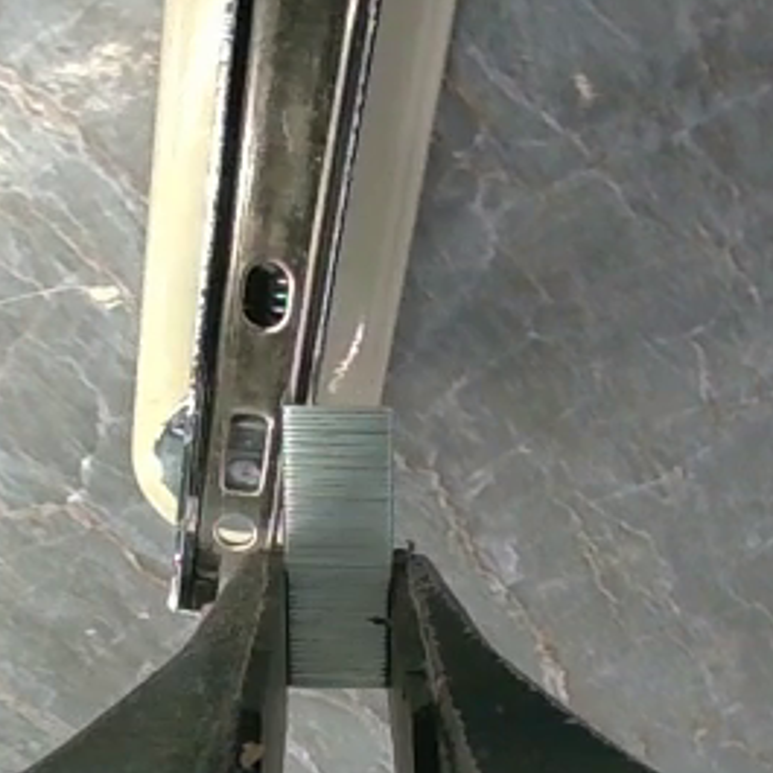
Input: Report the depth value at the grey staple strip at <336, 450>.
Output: 131 millimeters
